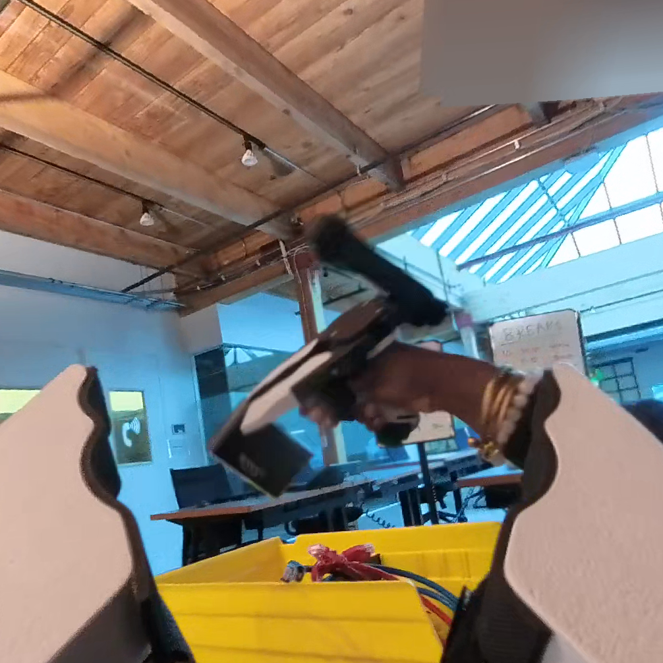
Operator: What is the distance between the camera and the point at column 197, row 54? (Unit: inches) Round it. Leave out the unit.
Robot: 138
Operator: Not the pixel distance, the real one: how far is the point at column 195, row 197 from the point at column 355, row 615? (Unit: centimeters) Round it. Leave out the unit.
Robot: 445
